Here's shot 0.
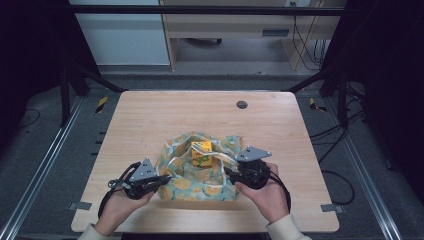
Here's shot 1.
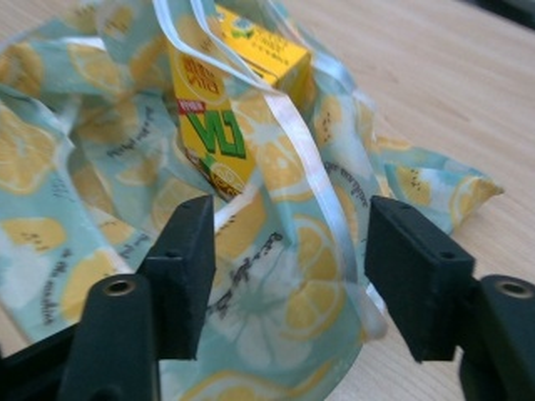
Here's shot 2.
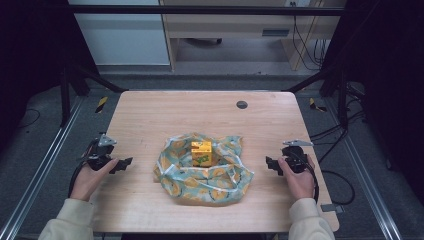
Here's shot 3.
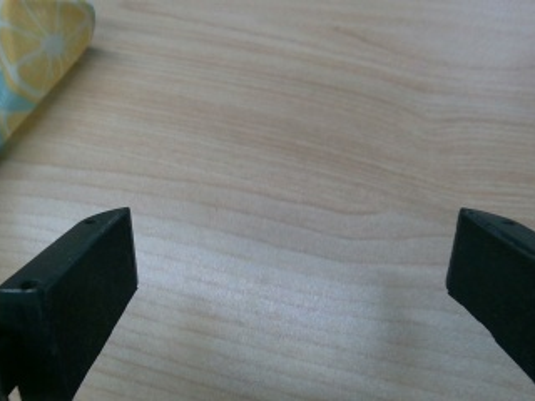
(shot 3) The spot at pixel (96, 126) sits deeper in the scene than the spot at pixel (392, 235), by 2.8 cm.
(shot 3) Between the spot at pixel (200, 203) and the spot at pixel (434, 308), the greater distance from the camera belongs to the spot at pixel (200, 203).
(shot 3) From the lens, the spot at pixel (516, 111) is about 15.3 cm away.
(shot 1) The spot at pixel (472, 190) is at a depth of 22.6 cm.
